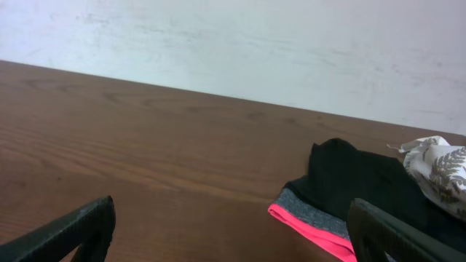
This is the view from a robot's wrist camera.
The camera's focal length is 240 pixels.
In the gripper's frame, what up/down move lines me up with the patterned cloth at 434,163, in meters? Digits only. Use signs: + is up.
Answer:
-0.103
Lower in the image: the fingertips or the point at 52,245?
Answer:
The point at 52,245
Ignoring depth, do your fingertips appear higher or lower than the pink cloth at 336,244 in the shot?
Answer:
Higher
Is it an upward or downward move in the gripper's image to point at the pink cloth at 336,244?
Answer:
down
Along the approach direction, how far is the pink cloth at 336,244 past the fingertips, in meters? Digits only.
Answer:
0.121
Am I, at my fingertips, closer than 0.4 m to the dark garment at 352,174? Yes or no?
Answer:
Yes
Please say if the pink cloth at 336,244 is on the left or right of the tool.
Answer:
right
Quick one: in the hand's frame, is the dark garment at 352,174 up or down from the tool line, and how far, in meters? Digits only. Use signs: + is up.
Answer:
-0.125
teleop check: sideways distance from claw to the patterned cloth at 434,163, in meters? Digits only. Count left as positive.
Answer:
-0.277
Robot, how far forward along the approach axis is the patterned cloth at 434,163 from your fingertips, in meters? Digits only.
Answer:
0.202
